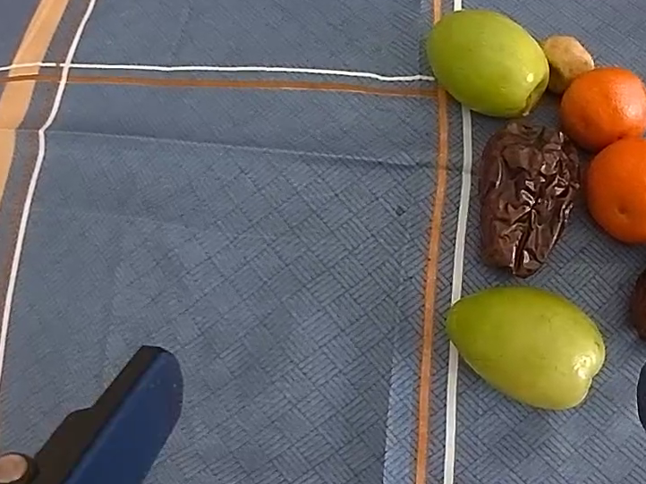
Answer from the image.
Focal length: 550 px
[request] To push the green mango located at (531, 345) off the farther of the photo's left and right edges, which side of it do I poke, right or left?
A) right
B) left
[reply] A)
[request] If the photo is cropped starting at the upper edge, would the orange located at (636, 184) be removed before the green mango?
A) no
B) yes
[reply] B)
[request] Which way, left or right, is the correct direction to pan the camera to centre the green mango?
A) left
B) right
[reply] B)
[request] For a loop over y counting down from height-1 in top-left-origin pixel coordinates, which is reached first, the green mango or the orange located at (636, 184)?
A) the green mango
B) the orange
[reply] A)
